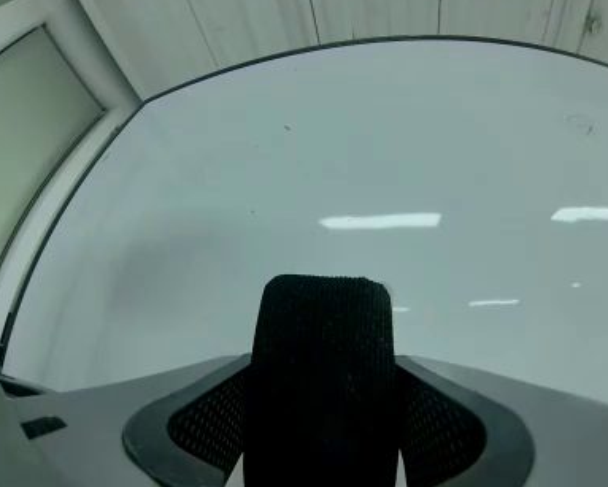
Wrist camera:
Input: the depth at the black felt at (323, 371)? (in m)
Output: 0.086 metres
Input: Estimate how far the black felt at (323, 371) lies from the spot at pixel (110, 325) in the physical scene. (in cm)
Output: 19.3 centimetres
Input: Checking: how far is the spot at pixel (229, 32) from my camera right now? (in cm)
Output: 120.9 centimetres
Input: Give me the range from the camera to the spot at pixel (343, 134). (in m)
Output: 0.202 metres
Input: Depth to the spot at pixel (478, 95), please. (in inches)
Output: 7.3 inches
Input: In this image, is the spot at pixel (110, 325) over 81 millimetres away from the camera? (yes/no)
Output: Yes
